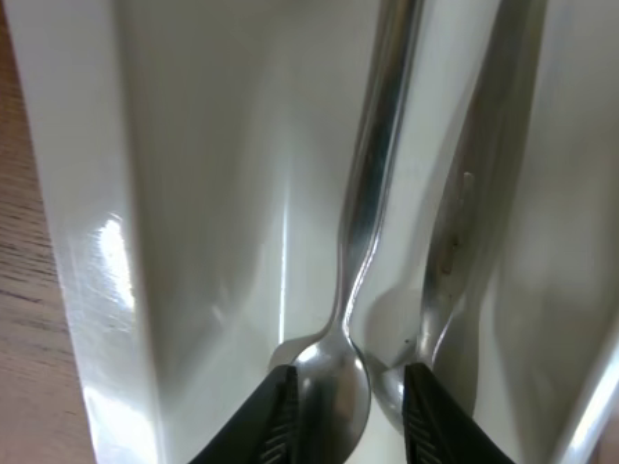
For point [262, 117] versus point [28, 72], closer to the camera is point [28, 72].
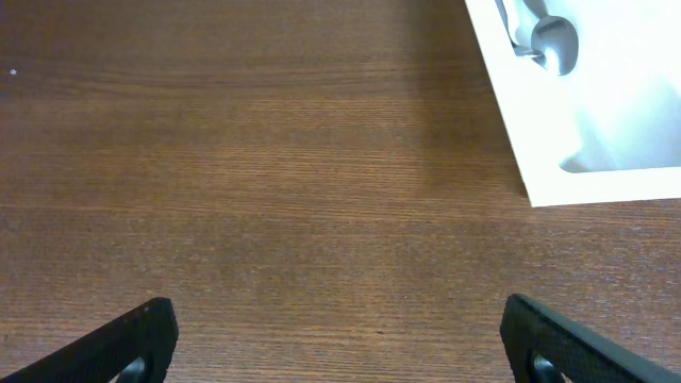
For point [371, 343] versus point [512, 334], closer to the camera is point [512, 334].
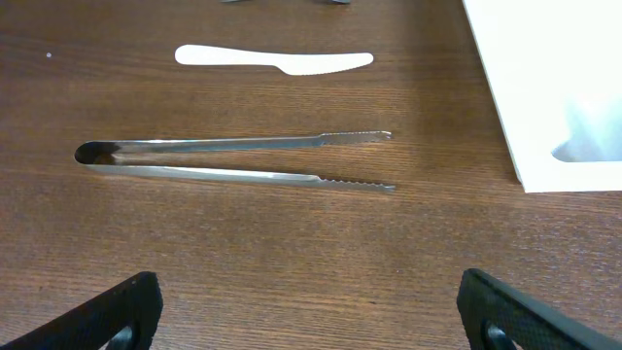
For point [435, 31] versus point [526, 300], closer to the camera is point [526, 300].
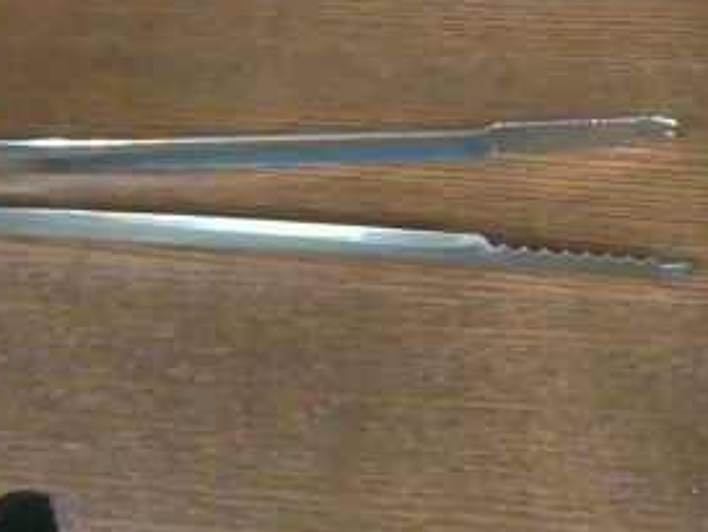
For point [359, 528] versus point [11, 1], closer to the camera is point [359, 528].
